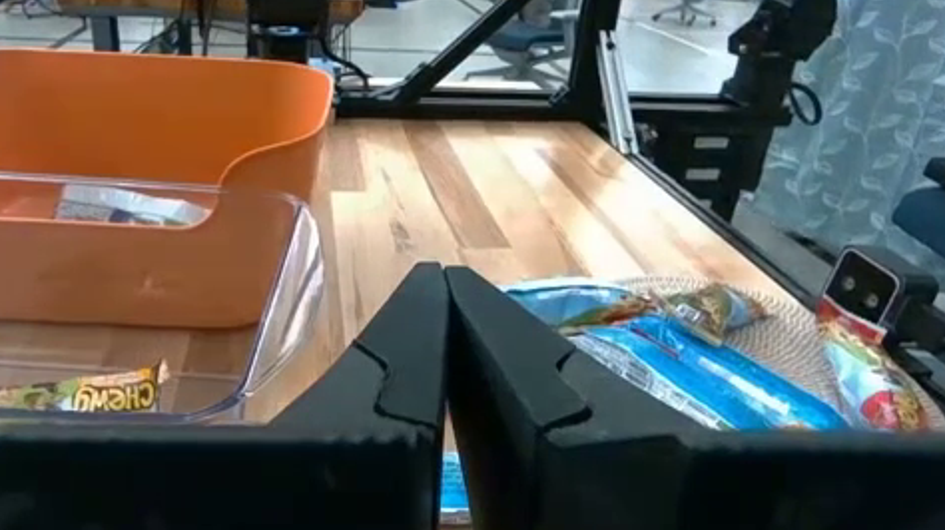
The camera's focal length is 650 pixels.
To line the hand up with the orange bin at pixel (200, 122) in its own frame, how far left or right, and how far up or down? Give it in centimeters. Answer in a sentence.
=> It's 16.5cm left and 7.0cm down.
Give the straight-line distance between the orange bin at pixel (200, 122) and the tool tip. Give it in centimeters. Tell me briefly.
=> 43.8cm, roughly.
